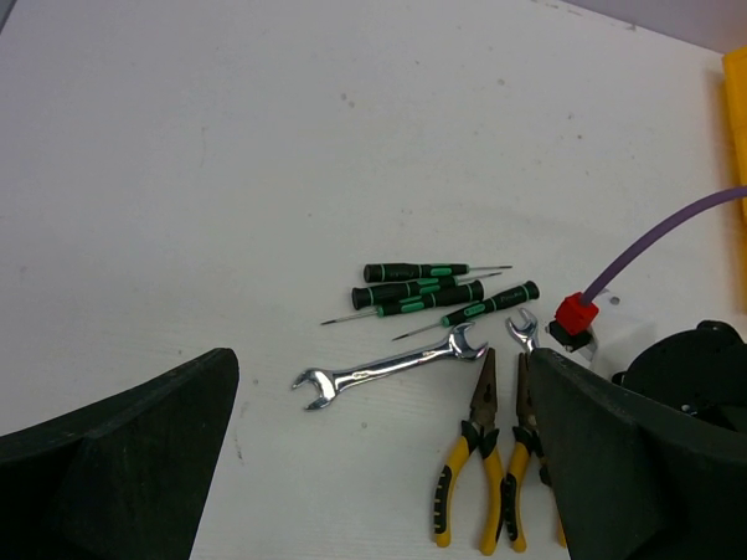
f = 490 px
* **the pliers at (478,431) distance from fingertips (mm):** 273
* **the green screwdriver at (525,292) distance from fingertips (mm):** 321
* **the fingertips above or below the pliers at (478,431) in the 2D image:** above
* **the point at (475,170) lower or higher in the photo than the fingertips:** higher
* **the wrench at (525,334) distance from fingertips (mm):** 319
